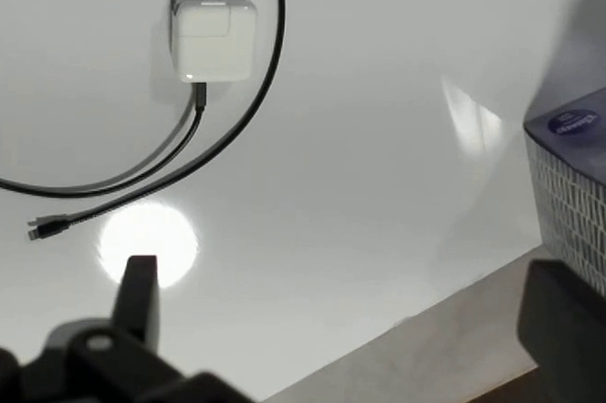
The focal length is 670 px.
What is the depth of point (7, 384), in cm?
10.2
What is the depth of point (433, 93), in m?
0.446
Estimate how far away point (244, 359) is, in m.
0.537
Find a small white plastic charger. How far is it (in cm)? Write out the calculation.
Location: (211, 23)
Edges: (170, 39), (254, 43)
Apparent size = √((254 − 170)² + (43 − 39)²) = 84 px
Actual size ≈ 4.7 cm
Depth = focal length × actual size / apparent size = 670 × 4.7 / 84 = 37.5 cm
